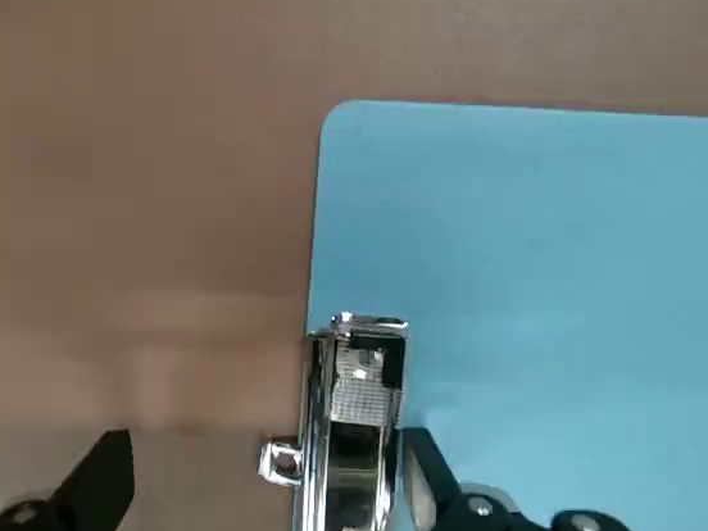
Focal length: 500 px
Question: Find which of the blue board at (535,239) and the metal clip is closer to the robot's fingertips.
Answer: the metal clip

